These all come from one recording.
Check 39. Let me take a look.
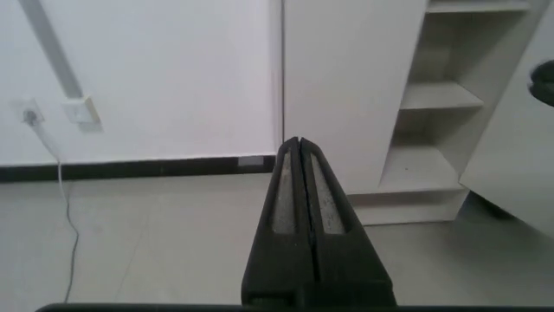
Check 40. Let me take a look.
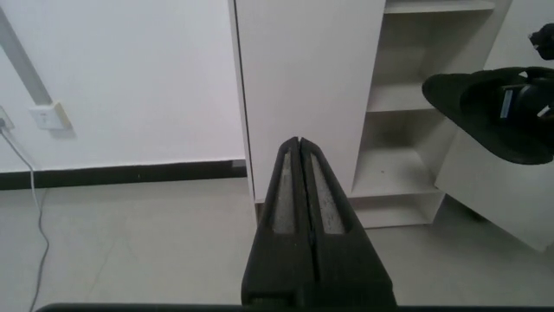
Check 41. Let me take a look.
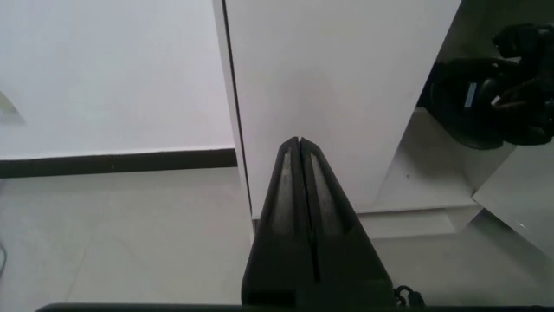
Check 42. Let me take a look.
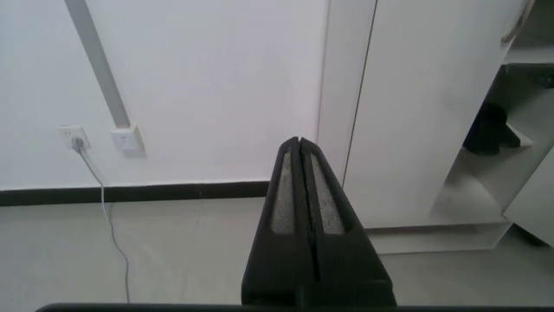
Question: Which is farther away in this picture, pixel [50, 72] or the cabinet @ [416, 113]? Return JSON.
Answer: {"result": "pixel [50, 72]"}

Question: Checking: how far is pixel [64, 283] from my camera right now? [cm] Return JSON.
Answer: {"result_cm": 83.9}

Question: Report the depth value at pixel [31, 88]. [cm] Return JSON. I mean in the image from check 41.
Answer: {"result_cm": 66.3}

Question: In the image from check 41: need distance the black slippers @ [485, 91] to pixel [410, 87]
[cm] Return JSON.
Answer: {"result_cm": 12.8}

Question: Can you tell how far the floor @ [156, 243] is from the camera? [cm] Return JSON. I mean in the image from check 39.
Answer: {"result_cm": 85.0}

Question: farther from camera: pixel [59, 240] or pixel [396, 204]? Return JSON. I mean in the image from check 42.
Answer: {"result": "pixel [59, 240]"}

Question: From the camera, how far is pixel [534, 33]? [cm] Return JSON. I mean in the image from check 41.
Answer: {"result_cm": 34.4}

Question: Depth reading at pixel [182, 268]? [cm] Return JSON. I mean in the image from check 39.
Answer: {"result_cm": 79.0}

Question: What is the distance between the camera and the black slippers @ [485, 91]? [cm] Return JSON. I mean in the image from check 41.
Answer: {"result_cm": 41.3}

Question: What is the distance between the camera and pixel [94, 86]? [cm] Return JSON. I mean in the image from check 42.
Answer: {"result_cm": 80.3}

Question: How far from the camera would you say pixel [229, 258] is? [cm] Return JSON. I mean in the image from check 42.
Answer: {"result_cm": 90.2}

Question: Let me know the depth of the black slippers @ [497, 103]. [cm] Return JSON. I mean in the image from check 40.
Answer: {"result_cm": 37.8}

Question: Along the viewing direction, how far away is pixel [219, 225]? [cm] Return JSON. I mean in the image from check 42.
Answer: {"result_cm": 98.5}

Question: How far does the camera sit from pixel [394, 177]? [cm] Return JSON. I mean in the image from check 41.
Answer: {"result_cm": 66.7}

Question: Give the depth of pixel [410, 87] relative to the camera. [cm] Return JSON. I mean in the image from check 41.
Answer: {"result_cm": 38.7}

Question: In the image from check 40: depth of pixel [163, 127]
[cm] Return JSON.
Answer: {"result_cm": 92.8}

